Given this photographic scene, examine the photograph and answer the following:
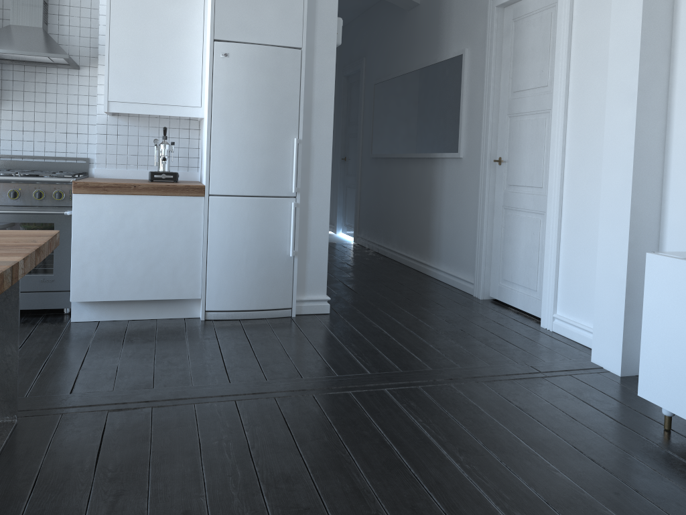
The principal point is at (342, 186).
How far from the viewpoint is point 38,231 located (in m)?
2.46

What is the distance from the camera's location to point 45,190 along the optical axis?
3.70 m

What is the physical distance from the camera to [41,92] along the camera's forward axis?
4.26 meters

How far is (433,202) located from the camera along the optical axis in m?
5.74

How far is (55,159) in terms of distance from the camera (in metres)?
4.30

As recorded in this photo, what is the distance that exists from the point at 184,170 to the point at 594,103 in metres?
2.88

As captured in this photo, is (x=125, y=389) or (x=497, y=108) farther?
(x=497, y=108)

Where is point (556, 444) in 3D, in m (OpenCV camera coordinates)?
(0.83, 1.00, 2.29)

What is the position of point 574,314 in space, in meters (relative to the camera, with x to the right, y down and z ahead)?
(1.47, 0.81, 3.74)

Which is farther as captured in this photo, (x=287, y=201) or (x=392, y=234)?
(x=392, y=234)

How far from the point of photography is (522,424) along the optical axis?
8.07 feet

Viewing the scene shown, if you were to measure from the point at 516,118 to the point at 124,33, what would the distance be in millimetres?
2886

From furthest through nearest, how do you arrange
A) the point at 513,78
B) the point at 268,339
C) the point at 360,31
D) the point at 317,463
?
the point at 360,31
the point at 513,78
the point at 268,339
the point at 317,463

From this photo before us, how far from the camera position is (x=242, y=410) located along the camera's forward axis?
2479mm

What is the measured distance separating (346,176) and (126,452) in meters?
6.71

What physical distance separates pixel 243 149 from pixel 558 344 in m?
2.32

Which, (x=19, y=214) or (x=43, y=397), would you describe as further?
(x=19, y=214)

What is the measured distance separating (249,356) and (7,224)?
1.78 metres

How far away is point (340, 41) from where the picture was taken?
4.33 m

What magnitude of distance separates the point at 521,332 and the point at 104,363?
99.3 inches

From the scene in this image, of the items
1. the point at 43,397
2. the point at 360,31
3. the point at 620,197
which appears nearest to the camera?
the point at 43,397

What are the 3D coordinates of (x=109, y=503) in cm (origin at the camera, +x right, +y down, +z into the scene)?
(-71, 96, 179)

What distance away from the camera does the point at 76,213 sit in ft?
11.8
